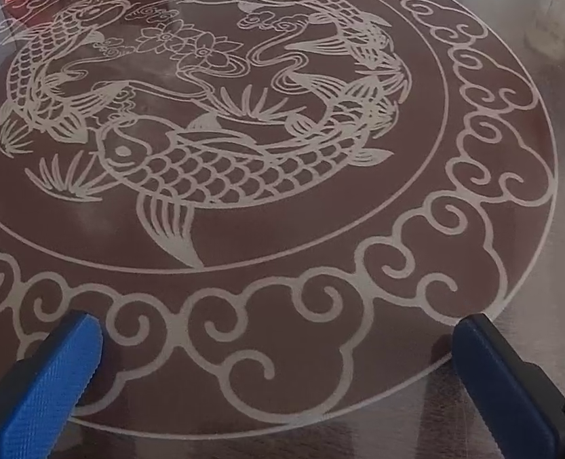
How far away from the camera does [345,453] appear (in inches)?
3.95

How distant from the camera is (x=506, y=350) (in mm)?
89

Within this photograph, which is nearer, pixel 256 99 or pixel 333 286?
pixel 333 286

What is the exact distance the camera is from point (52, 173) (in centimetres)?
14.7

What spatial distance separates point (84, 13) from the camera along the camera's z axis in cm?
21.4

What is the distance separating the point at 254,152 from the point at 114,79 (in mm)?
84

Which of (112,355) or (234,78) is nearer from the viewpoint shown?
(112,355)

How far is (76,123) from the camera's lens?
0.162 meters

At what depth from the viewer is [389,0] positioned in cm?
22.1

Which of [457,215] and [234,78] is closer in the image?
[457,215]

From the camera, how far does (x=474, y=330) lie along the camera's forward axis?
0.102 meters

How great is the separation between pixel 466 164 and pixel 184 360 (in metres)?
0.125

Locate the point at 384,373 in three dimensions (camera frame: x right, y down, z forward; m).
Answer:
(0.029, 0.041, 0.112)

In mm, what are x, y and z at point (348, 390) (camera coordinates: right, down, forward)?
(18, 45, 109)

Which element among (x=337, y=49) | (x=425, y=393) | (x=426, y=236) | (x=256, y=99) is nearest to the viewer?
(x=425, y=393)

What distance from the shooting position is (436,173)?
0.150 m

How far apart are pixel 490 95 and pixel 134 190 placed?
0.165 metres

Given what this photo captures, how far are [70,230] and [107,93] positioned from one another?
0.072m

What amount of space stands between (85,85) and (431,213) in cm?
16.3

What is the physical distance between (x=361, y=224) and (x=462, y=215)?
0.038 metres

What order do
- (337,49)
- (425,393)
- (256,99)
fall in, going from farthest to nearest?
1. (337,49)
2. (256,99)
3. (425,393)

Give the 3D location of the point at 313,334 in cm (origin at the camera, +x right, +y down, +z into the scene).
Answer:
(0.9, 3.0, 11.8)

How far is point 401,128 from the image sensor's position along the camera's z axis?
0.162m
